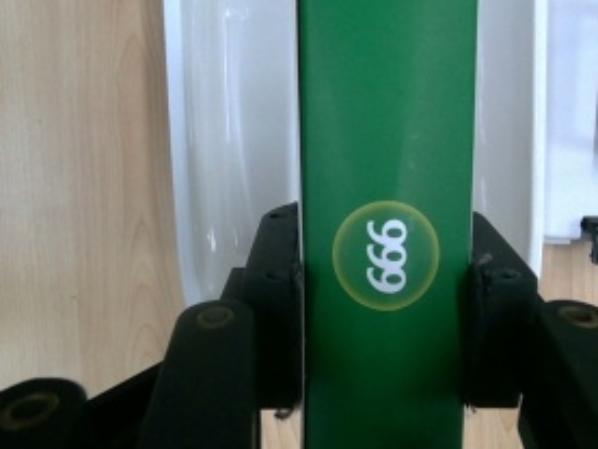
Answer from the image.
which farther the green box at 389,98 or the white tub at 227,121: The white tub.
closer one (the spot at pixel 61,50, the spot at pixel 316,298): The spot at pixel 316,298.
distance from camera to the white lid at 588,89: 12.8 inches.
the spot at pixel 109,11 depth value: 12.7 inches.
